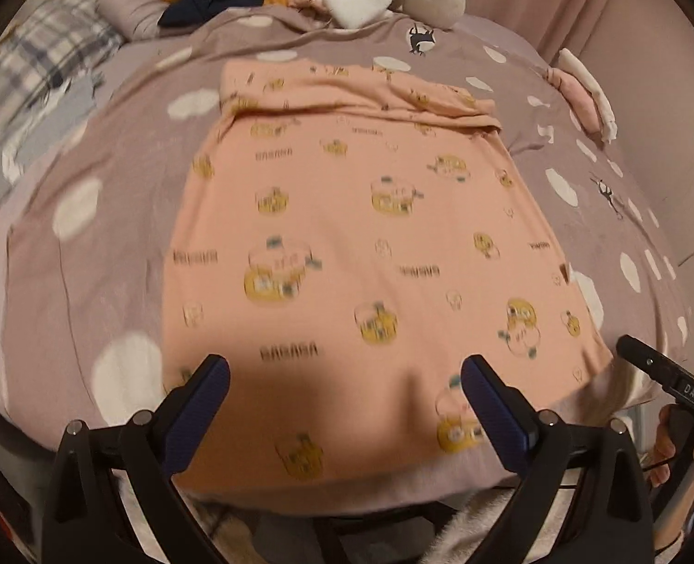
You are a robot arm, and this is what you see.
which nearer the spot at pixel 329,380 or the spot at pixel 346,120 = The spot at pixel 329,380.
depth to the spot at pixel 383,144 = 0.246 m.
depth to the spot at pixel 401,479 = 0.131 m.
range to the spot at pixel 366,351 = 0.157 m.
